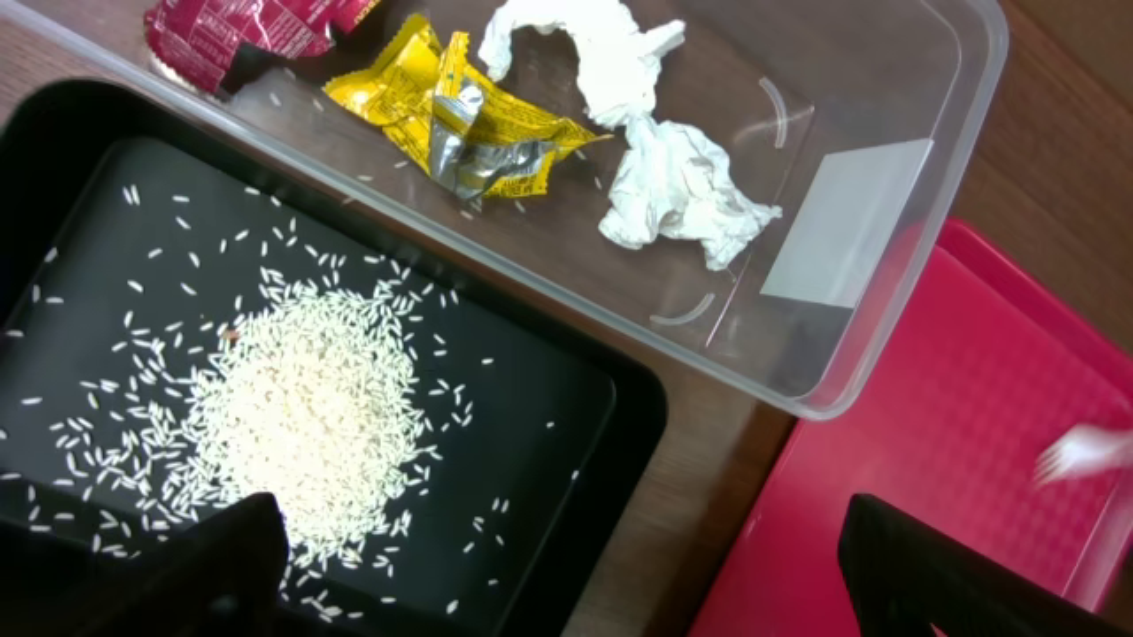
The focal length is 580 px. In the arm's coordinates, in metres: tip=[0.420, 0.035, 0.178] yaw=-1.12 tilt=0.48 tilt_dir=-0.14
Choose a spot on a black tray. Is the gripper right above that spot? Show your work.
Black tray: pixel (92, 140)
Going straight down, the gripper lands at: (456, 368)
Error right in the picture ~ -0.140 m
Error up in the picture ~ 0.094 m
Picture right, in the arm's axes = (cos(yaw), sin(yaw)) = (cos(-1.12), sin(-1.12)) = (0.436, -0.900)
Picture up, in the arm's axes = (-sin(yaw), cos(yaw)) = (0.900, 0.436)
Move = error right * picture right + error up * picture up = -0.140 * (0.436, -0.900) + 0.094 * (0.900, 0.436) = (0.024, 0.167) m
Target = tip + move = (0.420, 0.035) + (0.024, 0.167) = (0.444, 0.202) m
Length of the move = sqrt(0.024**2 + 0.167**2) = 0.169 m
Lined up (within 0.02 m)? 0.169 >= 0.02, so no
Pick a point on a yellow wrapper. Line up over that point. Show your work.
Yellow wrapper: pixel (508, 131)
Going straight down, the gripper lands at: (456, 368)
Error right in the picture ~ 0.020 m
Error up in the picture ~ 0.105 m
Picture right, in the arm's axes = (cos(yaw), sin(yaw)) = (cos(-1.12), sin(-1.12)) = (0.436, -0.900)
Picture up, in the arm's axes = (-sin(yaw), cos(yaw)) = (0.900, 0.436)
Move = error right * picture right + error up * picture up = 0.020 * (0.436, -0.900) + 0.105 * (0.900, 0.436) = (0.103, 0.028) m
Target = tip + move = (0.420, 0.035) + (0.103, 0.028) = (0.523, 0.063) m
Length of the move = sqrt(0.103**2 + 0.028**2) = 0.107 m
Lined up before the move (within 0.02 m)? 0.107 >= 0.02, so no
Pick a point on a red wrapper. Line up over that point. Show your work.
Red wrapper: pixel (199, 29)
Going straight down, the gripper lands at: (456, 368)
Error right in the picture ~ -0.098 m
Error up in the picture ~ 0.135 m
Picture right, in the arm's axes = (cos(yaw), sin(yaw)) = (cos(-1.12), sin(-1.12)) = (0.436, -0.900)
Picture up, in the arm's axes = (-sin(yaw), cos(yaw)) = (0.900, 0.436)
Move = error right * picture right + error up * picture up = -0.098 * (0.436, -0.900) + 0.135 * (0.900, 0.436) = (0.079, 0.147) m
Target = tip + move = (0.420, 0.035) + (0.079, 0.147) = (0.499, 0.182) m
Length of the move = sqrt(0.079**2 + 0.147**2) = 0.167 m
Lined up before the move (within 0.02 m)? 0.167 >= 0.02, so no
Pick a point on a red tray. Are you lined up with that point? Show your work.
Red tray: pixel (997, 372)
Going straight down, the gripper lands at: (456, 368)
Error right in the picture ~ 0.350 m
Error up in the picture ~ -0.015 m
Picture right, in the arm's axes = (cos(yaw), sin(yaw)) = (cos(-1.12), sin(-1.12)) = (0.436, -0.900)
Picture up, in the arm's axes = (-sin(yaw), cos(yaw)) = (0.900, 0.436)
Move = error right * picture right + error up * picture up = 0.350 * (0.436, -0.900) + (-0.015) * (0.900, 0.436) = (0.139, -0.322) m
Target = tip + move = (0.420, 0.035) + (0.139, -0.322) = (0.559, -0.287) m
Length of the move = sqrt(0.139**2 + (-0.322)**2) = 0.351 m
Lined up (within 0.02 m)? 0.351 >= 0.02, so no
